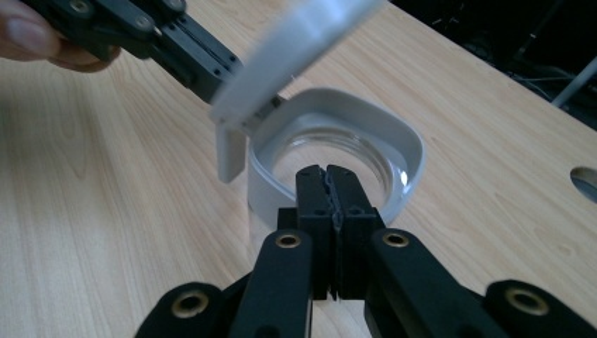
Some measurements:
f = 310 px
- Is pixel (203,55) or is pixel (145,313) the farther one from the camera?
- Pixel (145,313).
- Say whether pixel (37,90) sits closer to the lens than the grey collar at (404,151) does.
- No.
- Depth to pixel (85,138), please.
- About 260 mm.
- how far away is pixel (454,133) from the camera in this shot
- About 317 mm.
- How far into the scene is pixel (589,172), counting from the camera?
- About 303 mm.
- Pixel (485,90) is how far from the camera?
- About 372 mm.
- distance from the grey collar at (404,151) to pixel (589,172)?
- About 269 mm.
